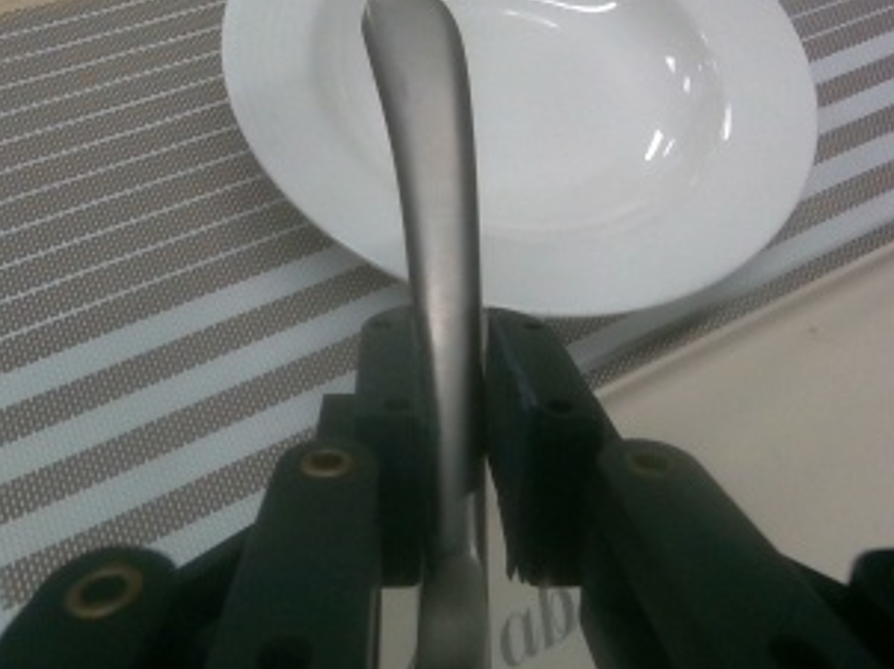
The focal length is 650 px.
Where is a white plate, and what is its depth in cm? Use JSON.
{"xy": [655, 131], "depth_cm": 24.6}
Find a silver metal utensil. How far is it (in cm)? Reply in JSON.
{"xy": [424, 161], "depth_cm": 9.8}
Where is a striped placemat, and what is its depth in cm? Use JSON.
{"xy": [63, 264], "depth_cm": 21.5}
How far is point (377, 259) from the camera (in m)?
0.188
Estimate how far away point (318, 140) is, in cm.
21.1
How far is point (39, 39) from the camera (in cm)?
25.2
